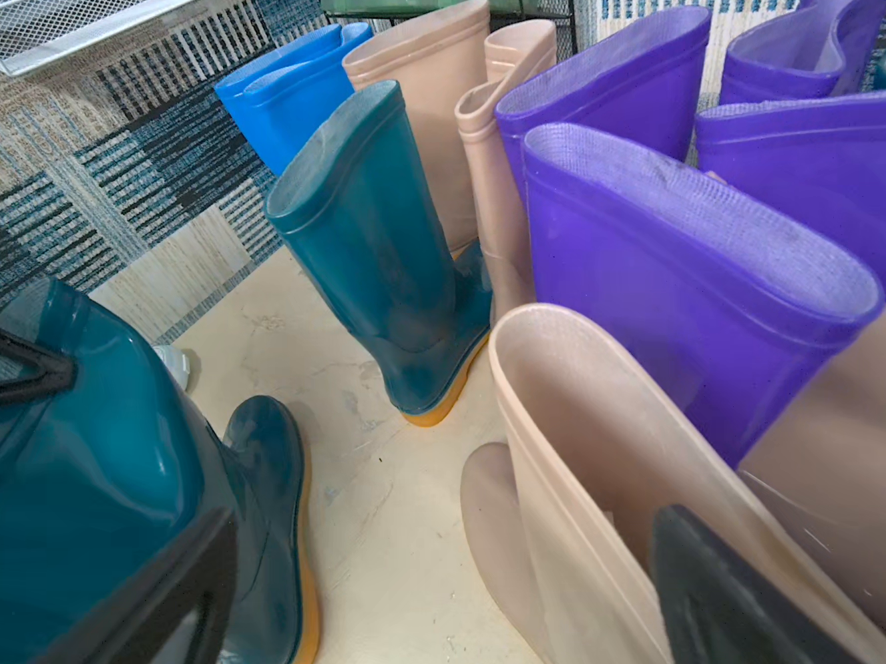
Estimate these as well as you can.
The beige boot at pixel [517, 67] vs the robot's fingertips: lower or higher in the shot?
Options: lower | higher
higher
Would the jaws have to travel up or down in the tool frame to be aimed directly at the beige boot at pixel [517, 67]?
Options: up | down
up
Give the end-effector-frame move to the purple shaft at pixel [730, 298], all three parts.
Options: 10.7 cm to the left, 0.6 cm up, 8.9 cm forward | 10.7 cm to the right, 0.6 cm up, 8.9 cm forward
10.7 cm to the right, 0.6 cm up, 8.9 cm forward
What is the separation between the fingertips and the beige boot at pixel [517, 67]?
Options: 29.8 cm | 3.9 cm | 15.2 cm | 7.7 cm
29.8 cm
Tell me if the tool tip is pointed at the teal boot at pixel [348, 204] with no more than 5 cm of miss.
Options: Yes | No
No
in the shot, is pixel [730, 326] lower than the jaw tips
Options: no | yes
no
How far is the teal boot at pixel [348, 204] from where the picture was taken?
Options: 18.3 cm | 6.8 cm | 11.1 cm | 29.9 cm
29.9 cm
